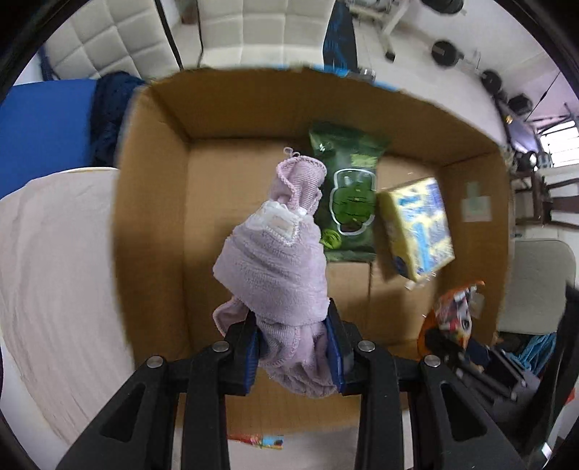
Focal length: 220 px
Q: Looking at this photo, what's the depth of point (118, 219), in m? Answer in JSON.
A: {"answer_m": 0.097}
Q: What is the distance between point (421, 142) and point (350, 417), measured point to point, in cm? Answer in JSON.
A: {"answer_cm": 25.4}
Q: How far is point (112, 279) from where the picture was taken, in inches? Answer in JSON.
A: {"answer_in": 3.7}
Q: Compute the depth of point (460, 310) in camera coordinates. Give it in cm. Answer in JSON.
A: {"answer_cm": 12.8}
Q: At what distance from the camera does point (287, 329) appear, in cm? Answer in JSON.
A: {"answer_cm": 8.9}
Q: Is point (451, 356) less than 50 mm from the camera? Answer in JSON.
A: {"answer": false}
